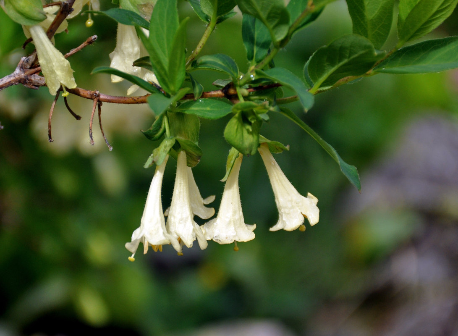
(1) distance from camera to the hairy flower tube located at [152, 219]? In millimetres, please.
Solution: about 171 millimeters
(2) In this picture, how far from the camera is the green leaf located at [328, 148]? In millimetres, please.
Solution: about 153 millimeters
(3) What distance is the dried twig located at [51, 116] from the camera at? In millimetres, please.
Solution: about 164 millimeters
